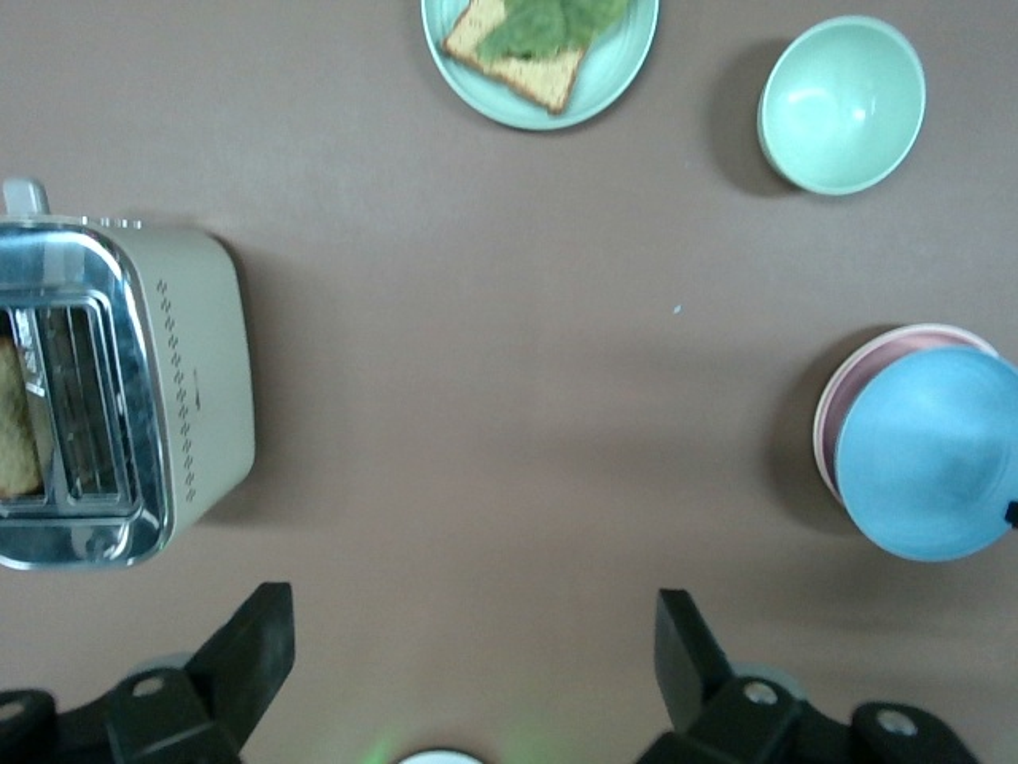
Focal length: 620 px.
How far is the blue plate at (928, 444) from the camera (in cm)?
57.6
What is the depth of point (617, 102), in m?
0.550
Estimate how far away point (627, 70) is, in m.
0.530
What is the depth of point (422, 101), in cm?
54.7
